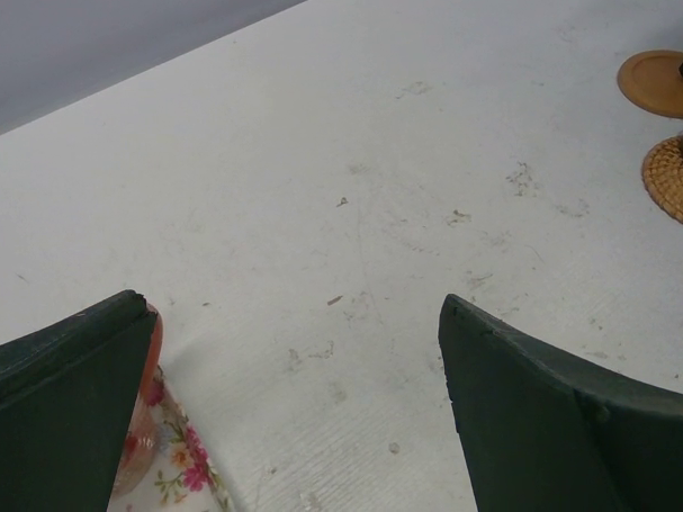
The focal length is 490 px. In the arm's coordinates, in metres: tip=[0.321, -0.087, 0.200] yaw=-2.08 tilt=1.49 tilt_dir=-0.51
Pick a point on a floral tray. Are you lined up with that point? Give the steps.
Floral tray: pixel (182, 472)
Spot straight below the gripper: (323, 447)
Error right in the image ≈ -0.088 m
Error up in the image ≈ -0.014 m
Image right, in the arm's axes = (cos(yaw), sin(yaw)) = (cos(-2.08), sin(-2.08)) = (-0.487, -0.873)
Image up, in the arm's axes = (-sin(yaw), cos(yaw)) = (0.873, -0.487)
Move = error right × image right + error up × image up = -0.088 × (-0.487, -0.873) + (-0.014) × (0.873, -0.487) = (0.031, 0.084) m
Goal = tip + move = (0.321, -0.087) + (0.031, 0.084) = (0.352, -0.003) m
Length of the move = √(0.031² + 0.084²) = 0.090 m
Lined up (within 0.02 m)? 0.090 ≥ 0.02, so no
